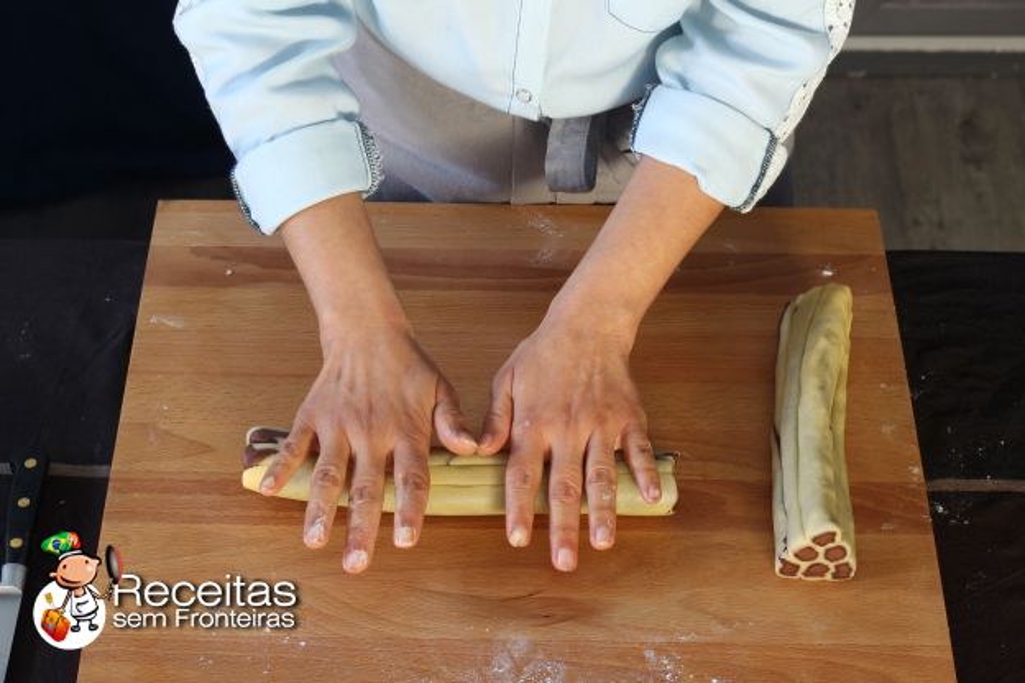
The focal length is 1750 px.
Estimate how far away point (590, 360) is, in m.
1.228
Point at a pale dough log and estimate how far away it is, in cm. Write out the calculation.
Location: (468, 483)
Endpoints: (242, 473), (675, 493)
Size in pixels = √((675 - 242)² + (493 - 473)²) = 433 px
True size ≈ 30.1 cm
Depth = focal length × true size / size in pixels = 1750 × 30.1 / 433 = 121.7 cm
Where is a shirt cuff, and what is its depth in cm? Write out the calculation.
Location: (707, 143)
Endpoints: (639, 104), (769, 179)
Size in pixels = √((769 - 639)² + (179 - 104)²) = 150 px
True size ≈ 10.6 cm
Depth = focal length × true size / size in pixels = 1750 × 10.6 / 150 = 123.7 cm
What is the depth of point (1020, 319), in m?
1.506
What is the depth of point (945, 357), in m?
1.486
